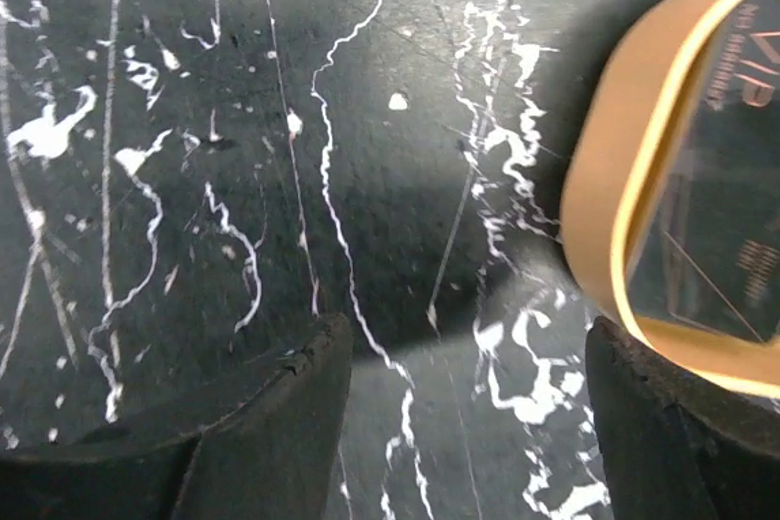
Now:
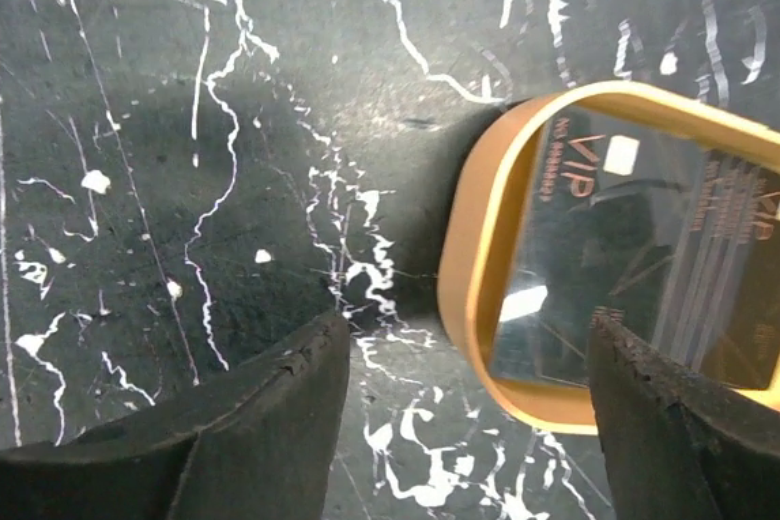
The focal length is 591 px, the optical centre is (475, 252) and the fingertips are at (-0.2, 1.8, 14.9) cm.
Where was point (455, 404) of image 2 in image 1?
[575, 313]
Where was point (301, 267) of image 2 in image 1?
[438, 123]
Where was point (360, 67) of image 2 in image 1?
out of view
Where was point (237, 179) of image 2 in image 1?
[384, 2]
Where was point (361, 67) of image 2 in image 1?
out of view
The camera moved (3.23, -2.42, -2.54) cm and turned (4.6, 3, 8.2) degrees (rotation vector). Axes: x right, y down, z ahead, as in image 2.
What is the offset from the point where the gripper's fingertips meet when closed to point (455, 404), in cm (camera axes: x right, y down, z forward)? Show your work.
Same point in image 1: (575, 313)
Lens distortion: small
Without the rotation = (575, 313) rotated by (-4.6, -3, -8.2) degrees = (555, 348)
Disparity in x = 555 - 455 = 100 px
Pixels from centre = 555 - 475 = 80 px
Depth = (focal length * move right - pixels from centre * move ahead) / disparity = (591 * 3.23 - 80 * (-2.54)) / 100 = (1908.93 - (-203.2)) / 100 = 2112.13 / 100 = 21.1 cm
Right of the camera = (x - centre x) * depth / focal length = (455 - 475) * 21.1 / 591 = -0.7 cm
Down from the camera = (y - centre y) * depth / focal length = (404 - 252) * 21.1 / 591 = 5.4 cm
Offset = (right, down, depth) - fingertips = (-0.7, 5.4, 21.1) - (-0.2, 1.8, 14.9) = (-0.5, 3.6, 6.2) cm
Would the fingertips close on that exact spot? no
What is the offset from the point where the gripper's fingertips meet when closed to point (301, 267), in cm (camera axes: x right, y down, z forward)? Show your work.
Same point in image 1: (438, 123)
Lens distortion: small
Without the rotation = (438, 123) rotated by (-4.6, -3, -8.2) degrees = (393, 180)
Disparity in x = 393 - 301 = 92 px
Pixels from centre = 393 - 475 = -82 px
Depth = (focal length * move right - pixels from centre * move ahead) / disparity = (591 * 3.23 - (-82) * (-2.54)) / 92 = (1908.93 - 208.28) / 92 = 1700.65 / 92 = 18.5 cm
Right of the camera = (x - centre x) * depth / focal length = (301 - 475) * 18.5 / 591 = -5.4 cm
Down from the camera = (y - centre y) * depth / focal length = (267 - 252) * 18.5 / 591 = 0.5 cm
Offset = (right, down, depth) - fingertips = (-5.4, 0.5, 18.5) - (-0.2, 1.8, 14.9) = (-5.2, -1.3, 3.6) cm
Would the fingertips close on that exact spot? no
